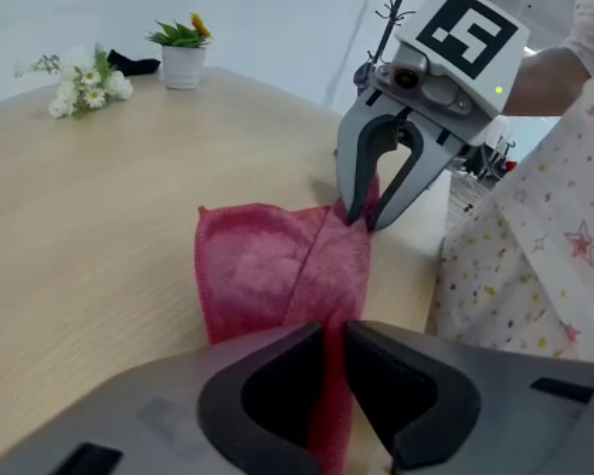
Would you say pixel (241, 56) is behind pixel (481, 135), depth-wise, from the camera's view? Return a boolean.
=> true
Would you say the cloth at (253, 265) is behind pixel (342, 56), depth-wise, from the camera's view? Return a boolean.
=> false
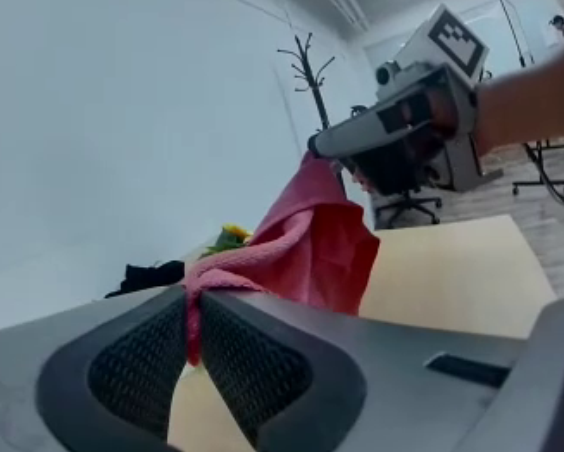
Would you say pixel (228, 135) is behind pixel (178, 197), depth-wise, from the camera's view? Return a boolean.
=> true
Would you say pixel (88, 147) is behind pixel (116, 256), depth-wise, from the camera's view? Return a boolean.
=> false
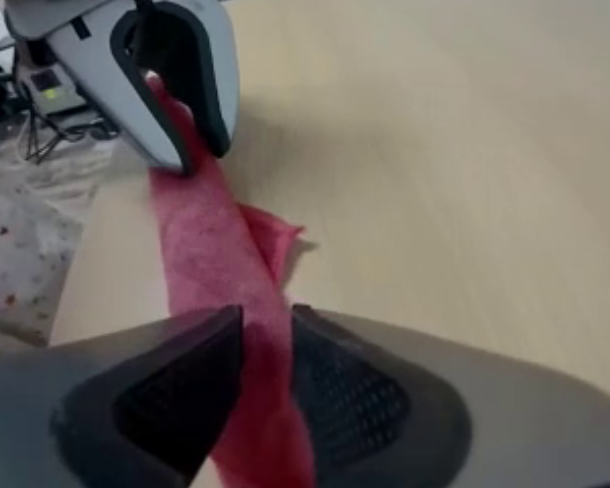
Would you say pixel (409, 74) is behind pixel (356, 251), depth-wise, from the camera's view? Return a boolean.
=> true
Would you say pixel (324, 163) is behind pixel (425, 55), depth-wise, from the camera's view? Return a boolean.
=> false
